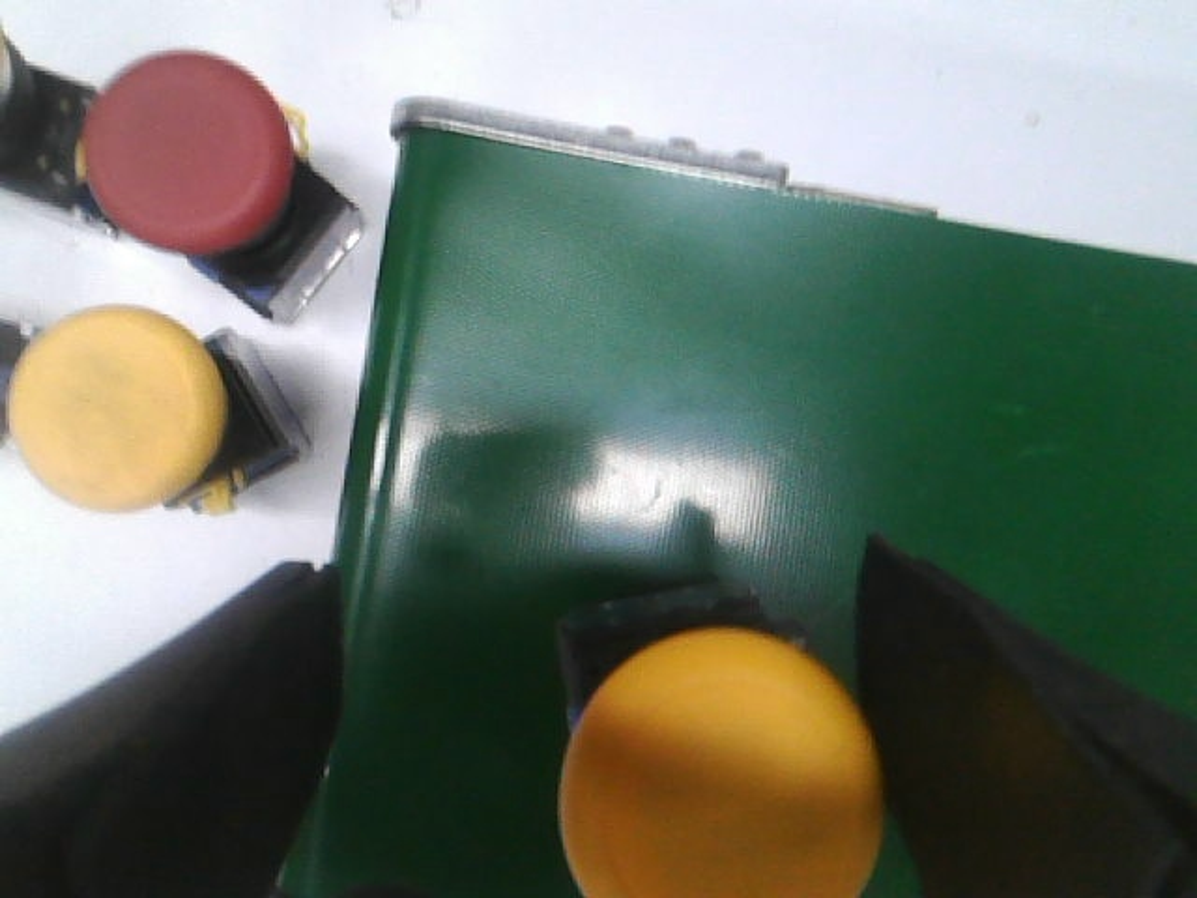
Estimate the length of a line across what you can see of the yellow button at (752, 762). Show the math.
True size ~ 3.5 cm
Opposite edges: (563, 762), (878, 762)
Size in pixels = 878 - 563 = 315 px
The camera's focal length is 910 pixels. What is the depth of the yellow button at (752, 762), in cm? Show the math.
Depth = focal length * true size / size in pixels = 910 * 3.5 / 315 = 10.1 cm
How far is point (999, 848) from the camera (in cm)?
8.4
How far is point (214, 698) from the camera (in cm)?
8.4
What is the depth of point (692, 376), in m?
0.19
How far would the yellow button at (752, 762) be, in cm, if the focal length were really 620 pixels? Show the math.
Depth = focal length * true size / size in pixels = 620 * 3.5 / 315 = 6.9 cm
